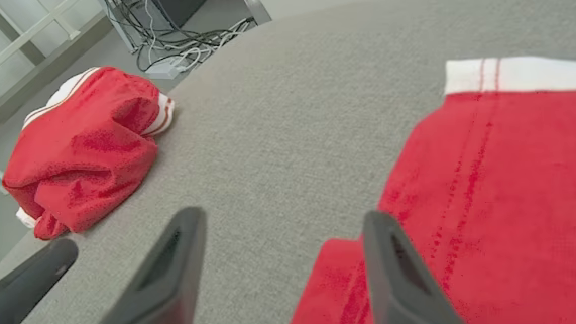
[request] What distance separates the spot at <308, 64> from the camera?
[reply] Somewhere near 412 millimeters.
[request] quick q: the spot at <312, 226> farther from cam than the spot at <135, 211>?
[reply] no
[request] How far is the spot at <505, 49> beyond the spot at <275, 272> as seen from the camera?
[reply] Just about 54 millimeters.
[request] Please identify which of the spot at <424, 99> and the spot at <231, 129> is nearest the camera.
[reply] The spot at <424, 99> is closer to the camera.
